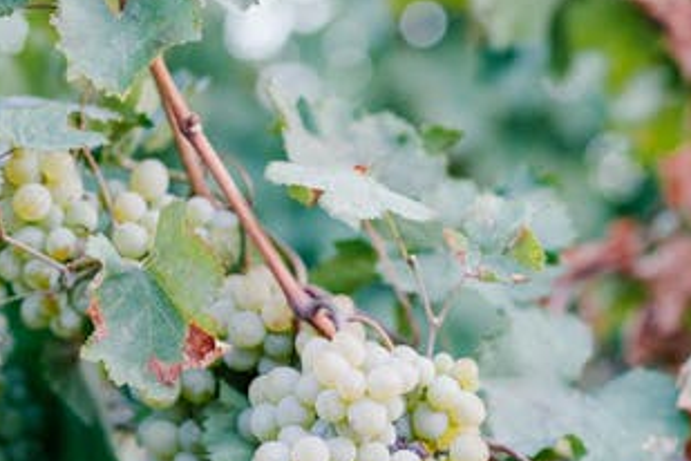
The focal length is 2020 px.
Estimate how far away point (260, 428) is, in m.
0.619
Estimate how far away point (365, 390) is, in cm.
60.6
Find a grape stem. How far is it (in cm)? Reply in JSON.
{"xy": [240, 204], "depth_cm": 62.9}
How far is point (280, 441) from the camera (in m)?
0.609
